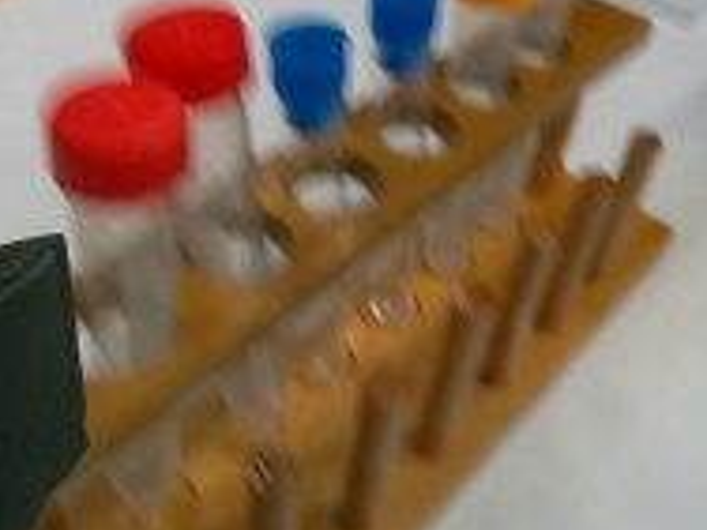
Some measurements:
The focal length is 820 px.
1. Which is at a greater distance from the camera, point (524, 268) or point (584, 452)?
Point (584, 452)
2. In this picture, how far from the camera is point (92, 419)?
13.9 centimetres
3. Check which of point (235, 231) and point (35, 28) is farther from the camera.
Point (35, 28)
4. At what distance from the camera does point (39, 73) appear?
35.7 centimetres
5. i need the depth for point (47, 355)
8.2 centimetres
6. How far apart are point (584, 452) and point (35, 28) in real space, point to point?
30.7 centimetres
